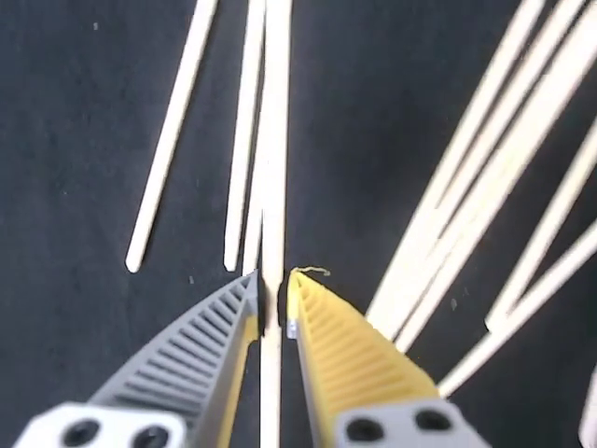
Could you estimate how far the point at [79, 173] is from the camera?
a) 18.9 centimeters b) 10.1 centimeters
a
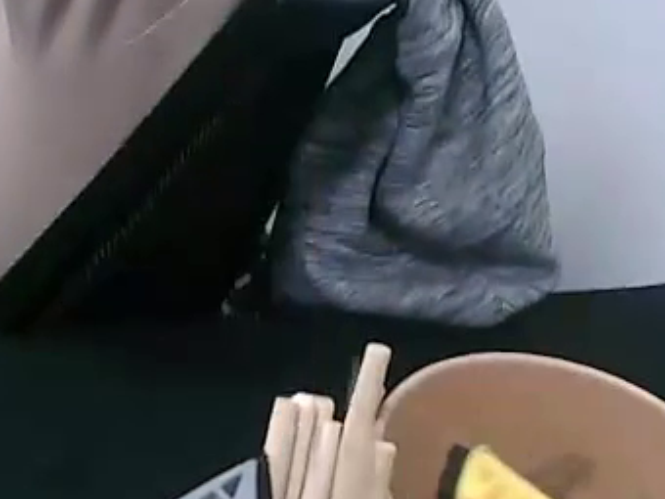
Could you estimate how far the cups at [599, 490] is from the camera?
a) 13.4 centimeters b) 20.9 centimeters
b
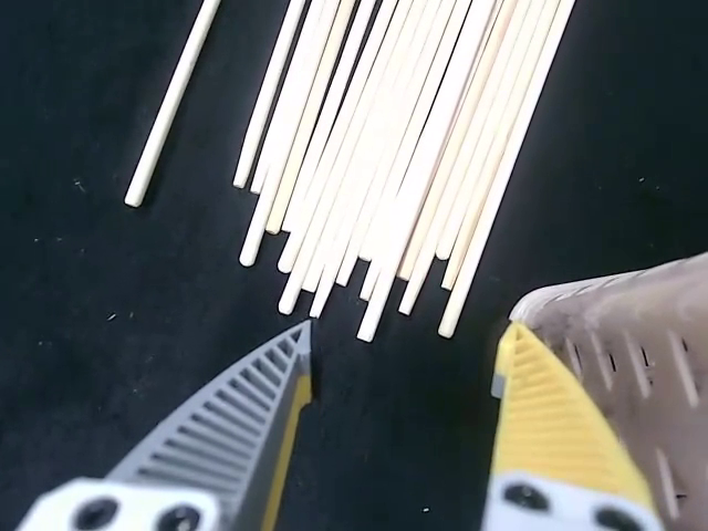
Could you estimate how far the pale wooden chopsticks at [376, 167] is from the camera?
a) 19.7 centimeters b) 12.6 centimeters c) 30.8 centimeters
a
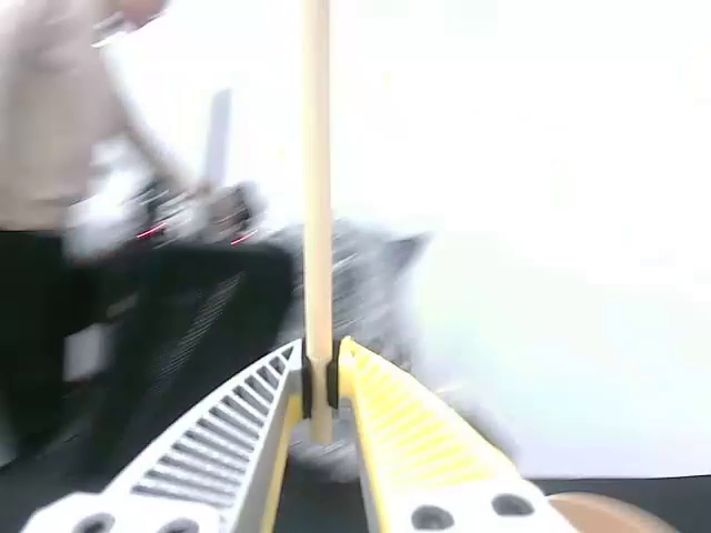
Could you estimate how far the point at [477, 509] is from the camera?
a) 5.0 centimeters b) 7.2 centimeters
b
